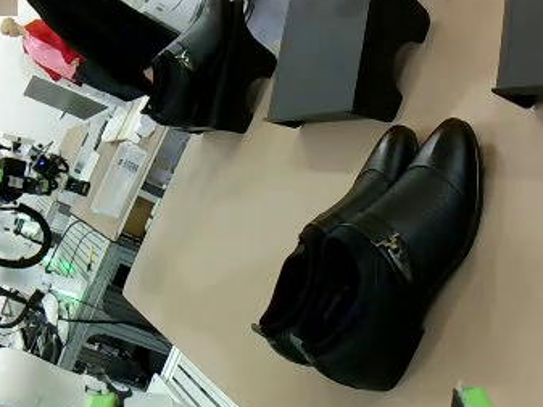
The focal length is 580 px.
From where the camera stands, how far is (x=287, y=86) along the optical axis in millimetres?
797

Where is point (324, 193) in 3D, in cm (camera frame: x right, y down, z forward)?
(6.7, -1.3, 74.2)

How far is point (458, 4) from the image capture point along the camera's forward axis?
67.1 cm

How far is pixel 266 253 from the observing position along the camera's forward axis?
801mm

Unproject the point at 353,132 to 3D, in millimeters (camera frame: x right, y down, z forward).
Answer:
(105, -92, 746)

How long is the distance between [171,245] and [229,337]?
0.36 metres

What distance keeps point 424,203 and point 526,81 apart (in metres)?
0.14

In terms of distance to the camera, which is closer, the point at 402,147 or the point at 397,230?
the point at 397,230

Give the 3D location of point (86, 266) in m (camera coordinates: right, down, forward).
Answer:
(-0.731, 0.242, 2.222)

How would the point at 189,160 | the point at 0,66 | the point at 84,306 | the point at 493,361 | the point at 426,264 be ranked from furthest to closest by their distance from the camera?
1. the point at 0,66
2. the point at 84,306
3. the point at 189,160
4. the point at 426,264
5. the point at 493,361

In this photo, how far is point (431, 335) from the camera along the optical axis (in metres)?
0.50

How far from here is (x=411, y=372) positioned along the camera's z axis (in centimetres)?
49.6

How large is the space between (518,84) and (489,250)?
145 mm

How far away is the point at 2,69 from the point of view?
14.811 feet

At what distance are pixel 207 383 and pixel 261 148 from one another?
455 mm

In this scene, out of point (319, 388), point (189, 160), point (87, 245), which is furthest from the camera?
point (87, 245)

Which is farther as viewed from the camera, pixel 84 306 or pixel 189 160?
pixel 84 306

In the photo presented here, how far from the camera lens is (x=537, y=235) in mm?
447

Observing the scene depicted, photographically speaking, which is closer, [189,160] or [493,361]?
[493,361]

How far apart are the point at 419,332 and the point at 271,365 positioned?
9.14 inches

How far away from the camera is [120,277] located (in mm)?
2186

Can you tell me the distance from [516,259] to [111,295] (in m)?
1.97

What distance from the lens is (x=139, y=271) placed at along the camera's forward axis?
121.9 centimetres
